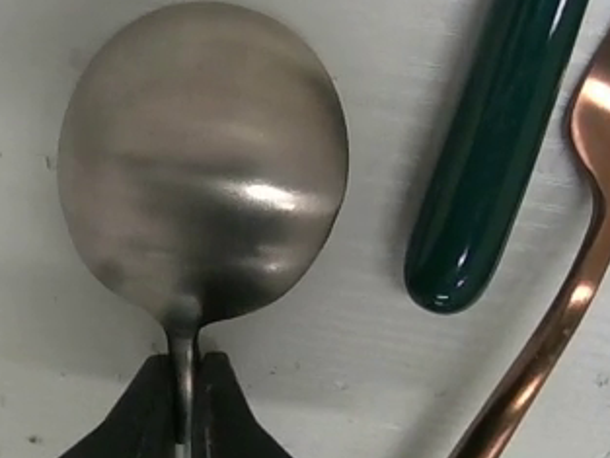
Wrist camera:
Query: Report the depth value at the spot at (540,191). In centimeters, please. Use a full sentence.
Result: The z-distance from the camera to the spot at (540,191) is 13.3 centimeters.
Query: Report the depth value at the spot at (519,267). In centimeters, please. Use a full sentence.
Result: The z-distance from the camera to the spot at (519,267) is 13.8 centimeters.
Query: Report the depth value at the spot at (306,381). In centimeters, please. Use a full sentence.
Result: The z-distance from the camera to the spot at (306,381) is 14.8 centimeters.
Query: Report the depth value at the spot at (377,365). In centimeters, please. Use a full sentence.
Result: The z-distance from the camera to the spot at (377,365) is 14.6 centimeters.
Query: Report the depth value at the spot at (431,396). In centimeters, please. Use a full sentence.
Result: The z-distance from the camera to the spot at (431,396) is 14.8 centimeters.
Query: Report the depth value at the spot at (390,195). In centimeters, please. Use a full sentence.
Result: The z-distance from the camera to the spot at (390,195) is 13.5 centimeters.
